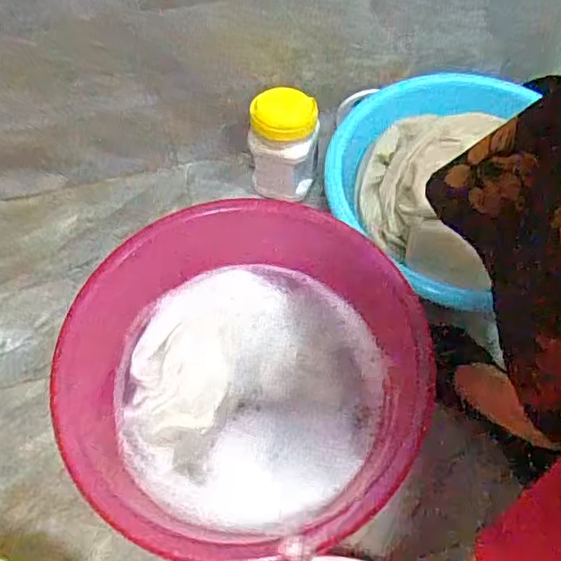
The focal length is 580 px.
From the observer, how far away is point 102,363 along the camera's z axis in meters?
0.675

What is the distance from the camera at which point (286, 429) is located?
0.657m

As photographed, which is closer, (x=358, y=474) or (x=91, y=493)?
(x=91, y=493)

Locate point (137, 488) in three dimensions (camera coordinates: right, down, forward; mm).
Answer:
(-143, 206, 595)

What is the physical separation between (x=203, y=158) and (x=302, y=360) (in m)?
0.364

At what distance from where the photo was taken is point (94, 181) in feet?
2.828

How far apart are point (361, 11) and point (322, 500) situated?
1.922 ft

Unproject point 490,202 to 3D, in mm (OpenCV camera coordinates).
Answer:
(187, -70, 508)

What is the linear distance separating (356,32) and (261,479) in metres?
0.568

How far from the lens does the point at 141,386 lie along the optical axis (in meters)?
0.683

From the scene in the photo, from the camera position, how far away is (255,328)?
71.3 centimetres

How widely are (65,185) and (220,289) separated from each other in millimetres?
316

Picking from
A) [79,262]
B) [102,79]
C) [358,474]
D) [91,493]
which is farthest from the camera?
[79,262]

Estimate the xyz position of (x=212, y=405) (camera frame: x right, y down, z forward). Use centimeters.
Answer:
(-7.7, 14.1, 66.9)

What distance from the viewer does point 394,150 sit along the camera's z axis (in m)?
0.803

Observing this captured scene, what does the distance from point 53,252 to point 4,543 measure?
37.0cm

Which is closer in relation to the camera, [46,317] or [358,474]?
[358,474]

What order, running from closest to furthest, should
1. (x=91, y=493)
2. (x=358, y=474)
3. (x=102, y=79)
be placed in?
(x=91, y=493) < (x=358, y=474) < (x=102, y=79)

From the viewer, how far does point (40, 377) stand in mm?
742

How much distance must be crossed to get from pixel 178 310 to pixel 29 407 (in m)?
0.216

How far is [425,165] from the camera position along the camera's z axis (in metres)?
0.744

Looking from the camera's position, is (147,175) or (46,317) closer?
(46,317)

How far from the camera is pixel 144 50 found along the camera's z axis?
0.695 meters
